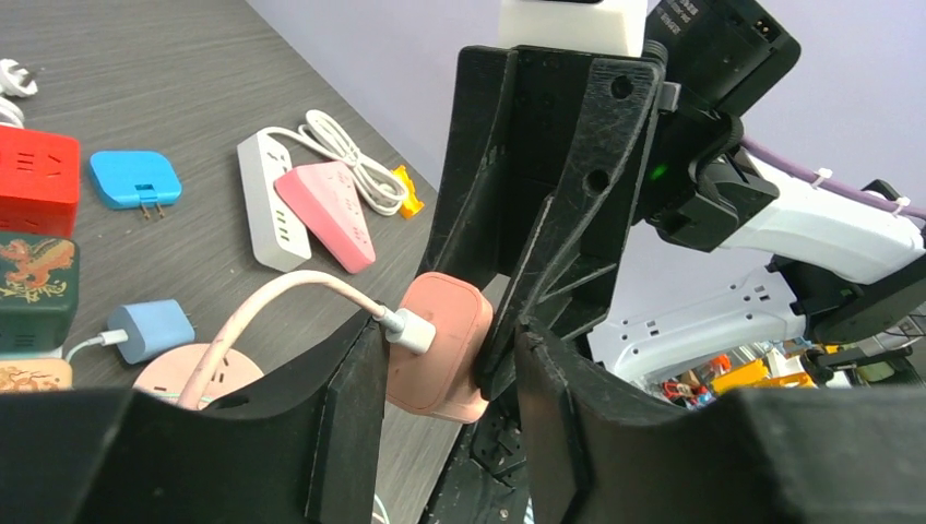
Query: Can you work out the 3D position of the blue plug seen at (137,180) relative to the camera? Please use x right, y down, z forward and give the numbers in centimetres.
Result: (-29.9, -7.6, 42.9)
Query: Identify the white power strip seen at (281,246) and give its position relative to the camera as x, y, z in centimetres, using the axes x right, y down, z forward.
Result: (-17.7, -1.7, 45.9)
